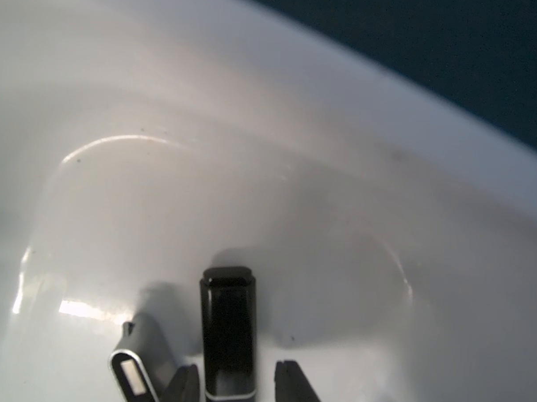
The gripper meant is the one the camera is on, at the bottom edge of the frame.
Relative to where the gripper currently aims, the black usb flash drive @ (229, 334) lies 0.1 cm to the left and 2.1 cm up.
In the left-right direction, the pale drive @ (136, 370) is displaced from the claw by 2.7 cm to the left.
